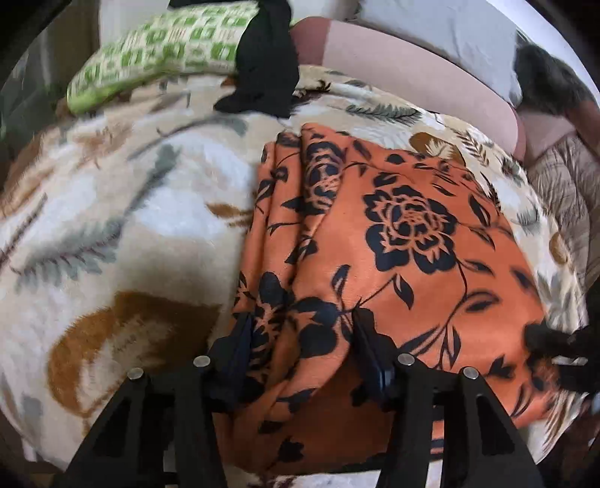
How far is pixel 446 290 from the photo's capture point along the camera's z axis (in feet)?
0.365

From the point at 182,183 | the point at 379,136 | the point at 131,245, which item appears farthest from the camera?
the point at 379,136

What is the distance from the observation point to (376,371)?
69mm

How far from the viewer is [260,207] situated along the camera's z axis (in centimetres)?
14.4

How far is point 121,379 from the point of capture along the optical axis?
0.093 m

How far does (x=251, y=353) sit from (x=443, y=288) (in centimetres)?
10.9

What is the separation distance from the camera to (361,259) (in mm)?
110

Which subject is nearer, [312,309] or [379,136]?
[312,309]

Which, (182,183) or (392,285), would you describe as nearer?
(392,285)

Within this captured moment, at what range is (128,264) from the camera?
11.7 cm

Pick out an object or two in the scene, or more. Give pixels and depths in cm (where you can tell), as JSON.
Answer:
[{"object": "grey pillow", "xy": [443, 33]}, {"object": "leaf-patterned blanket", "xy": [124, 225], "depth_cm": 13.5}, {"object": "black garment", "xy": [266, 60], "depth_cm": 28.5}, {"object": "pink bolster", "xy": [405, 75], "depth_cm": 37.4}, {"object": "green-and-white patterned pillow", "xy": [161, 52]}]

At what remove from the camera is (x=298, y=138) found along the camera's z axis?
16.4 cm

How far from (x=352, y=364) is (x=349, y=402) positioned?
0.68 inches

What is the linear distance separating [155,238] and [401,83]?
58.0cm

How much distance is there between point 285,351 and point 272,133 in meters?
0.259

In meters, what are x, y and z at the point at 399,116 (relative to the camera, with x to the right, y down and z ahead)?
(0.202, -0.281, 0.365)

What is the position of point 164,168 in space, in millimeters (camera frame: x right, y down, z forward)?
(-109, -72, 154)

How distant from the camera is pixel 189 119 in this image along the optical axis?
26.2 centimetres
